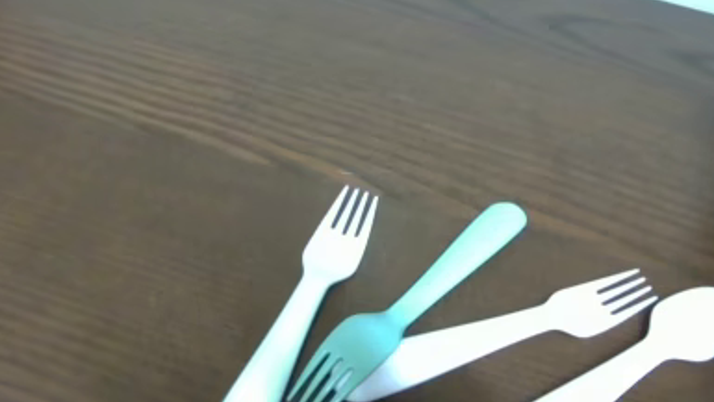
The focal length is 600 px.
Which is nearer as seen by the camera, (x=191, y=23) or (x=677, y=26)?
(x=191, y=23)

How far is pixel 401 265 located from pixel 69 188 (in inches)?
6.49

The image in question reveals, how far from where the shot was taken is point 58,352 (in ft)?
0.767

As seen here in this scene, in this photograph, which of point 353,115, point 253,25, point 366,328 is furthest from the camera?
point 253,25

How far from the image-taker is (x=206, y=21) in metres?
0.418

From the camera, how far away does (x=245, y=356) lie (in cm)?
24.4

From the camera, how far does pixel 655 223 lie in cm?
33.5

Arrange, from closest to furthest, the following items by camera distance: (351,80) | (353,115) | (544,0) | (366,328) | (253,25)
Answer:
(366,328) → (353,115) → (351,80) → (253,25) → (544,0)

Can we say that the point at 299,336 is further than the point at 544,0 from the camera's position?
No

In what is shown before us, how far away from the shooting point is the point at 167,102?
0.351 metres

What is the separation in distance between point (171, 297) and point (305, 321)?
58 millimetres

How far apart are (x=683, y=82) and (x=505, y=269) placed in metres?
0.265

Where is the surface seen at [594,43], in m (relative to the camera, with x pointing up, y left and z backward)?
(0.124, -0.187, -0.474)

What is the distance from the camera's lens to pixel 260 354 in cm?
24.2

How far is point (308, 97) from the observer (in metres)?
0.373

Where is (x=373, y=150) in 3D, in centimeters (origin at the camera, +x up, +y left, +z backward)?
(2.8, -1.0, -34.5)

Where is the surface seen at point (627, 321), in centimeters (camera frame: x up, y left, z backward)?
(-5.8, -13.0, -28.2)

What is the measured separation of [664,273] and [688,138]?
138 mm

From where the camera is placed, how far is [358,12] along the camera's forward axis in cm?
45.6

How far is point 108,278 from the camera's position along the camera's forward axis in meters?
0.261

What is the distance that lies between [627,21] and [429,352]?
0.393 metres

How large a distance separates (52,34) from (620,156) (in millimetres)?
362

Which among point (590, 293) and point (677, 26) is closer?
point (590, 293)
